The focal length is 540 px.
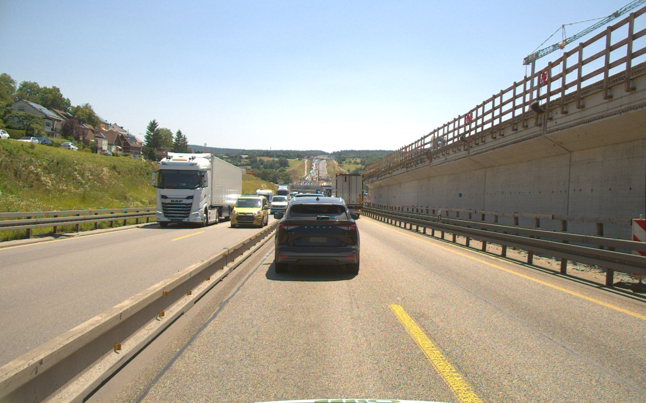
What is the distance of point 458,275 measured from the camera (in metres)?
11.4

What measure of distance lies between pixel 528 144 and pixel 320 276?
47.0 ft

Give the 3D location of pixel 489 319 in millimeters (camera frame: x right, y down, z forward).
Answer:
(2133, 1537, 7211)

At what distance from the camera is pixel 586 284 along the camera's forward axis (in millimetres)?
10490

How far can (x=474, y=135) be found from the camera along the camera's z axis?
95.4ft

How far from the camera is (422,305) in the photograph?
802 cm

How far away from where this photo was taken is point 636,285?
33.6 ft

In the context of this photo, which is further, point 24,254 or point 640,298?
point 24,254

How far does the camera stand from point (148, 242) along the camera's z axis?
1890 centimetres

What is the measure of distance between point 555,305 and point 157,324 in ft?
19.0

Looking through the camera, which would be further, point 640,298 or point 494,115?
point 494,115

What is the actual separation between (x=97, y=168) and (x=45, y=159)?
23.8 metres

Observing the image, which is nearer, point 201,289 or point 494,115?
point 201,289

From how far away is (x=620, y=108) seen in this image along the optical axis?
1515 cm

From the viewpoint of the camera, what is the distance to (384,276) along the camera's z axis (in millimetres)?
11142

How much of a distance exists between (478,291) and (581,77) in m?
10.7

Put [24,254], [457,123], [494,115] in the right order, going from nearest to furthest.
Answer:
1. [24,254]
2. [494,115]
3. [457,123]

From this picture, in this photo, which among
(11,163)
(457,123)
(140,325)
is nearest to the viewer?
(140,325)

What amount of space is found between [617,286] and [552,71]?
36.6 feet

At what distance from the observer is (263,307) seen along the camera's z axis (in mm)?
7789

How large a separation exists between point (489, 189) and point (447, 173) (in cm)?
920

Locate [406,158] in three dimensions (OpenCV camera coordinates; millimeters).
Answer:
(7101, -3428, 49351)

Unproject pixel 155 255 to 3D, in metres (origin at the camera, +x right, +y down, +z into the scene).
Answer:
(-4.68, 1.49, 14.73)
